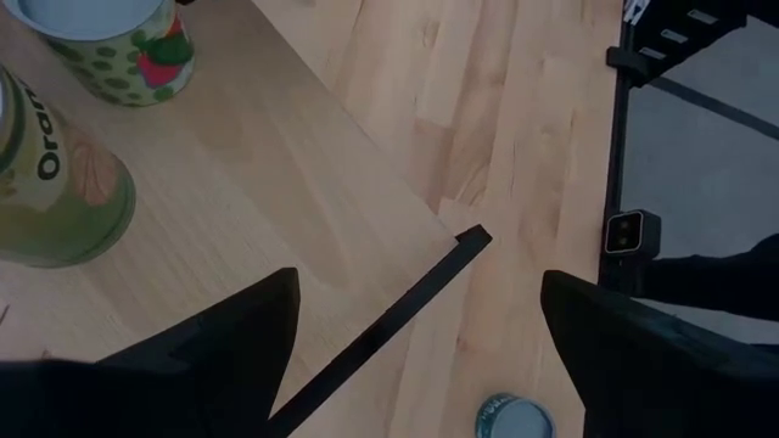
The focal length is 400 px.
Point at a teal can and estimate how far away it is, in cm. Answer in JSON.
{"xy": [513, 417], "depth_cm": 34.8}
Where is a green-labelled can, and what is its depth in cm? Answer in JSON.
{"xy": [66, 181], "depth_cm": 14.4}
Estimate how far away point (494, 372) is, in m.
0.385
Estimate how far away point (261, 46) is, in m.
0.241
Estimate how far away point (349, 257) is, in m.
0.226
